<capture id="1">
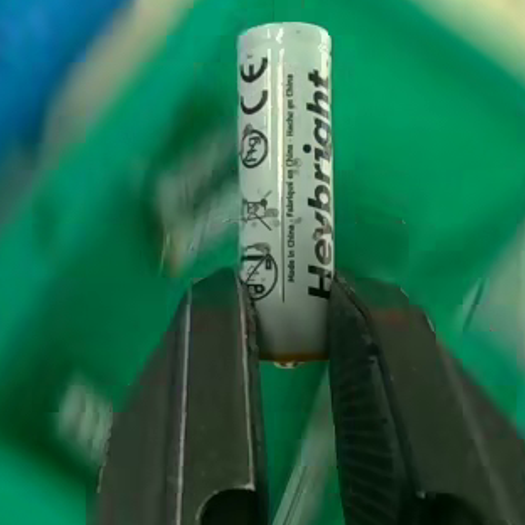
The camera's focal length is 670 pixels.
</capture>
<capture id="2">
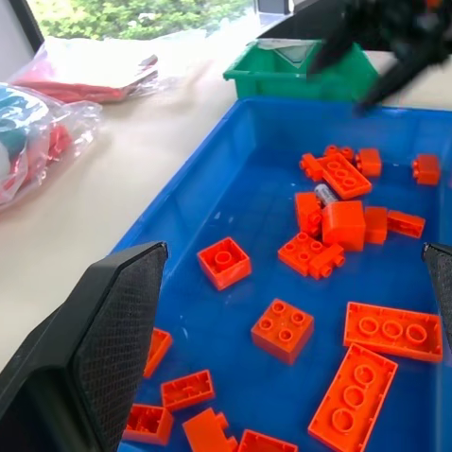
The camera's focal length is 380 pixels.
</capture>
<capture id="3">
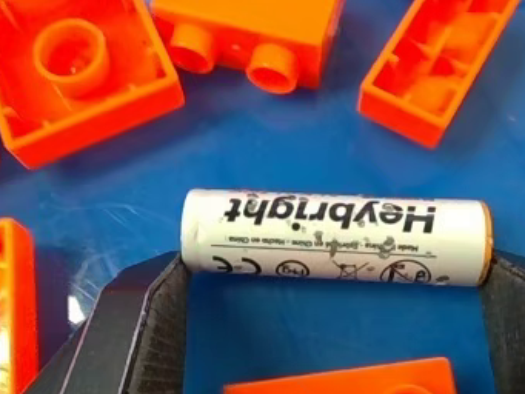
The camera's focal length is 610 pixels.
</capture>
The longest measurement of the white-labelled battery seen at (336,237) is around two inches.
